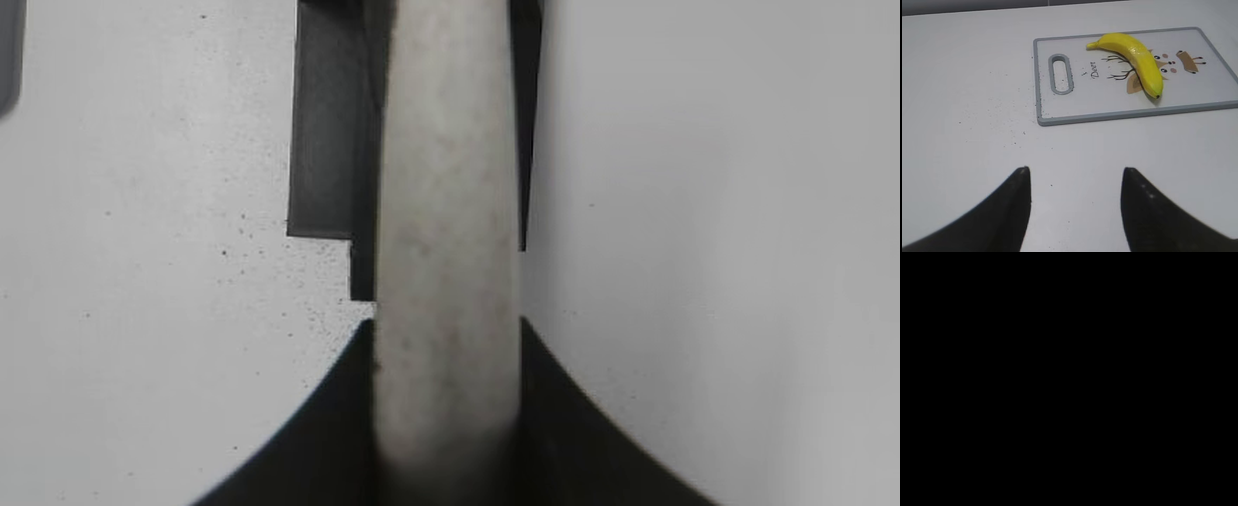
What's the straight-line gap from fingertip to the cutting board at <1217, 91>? 0.407 m.
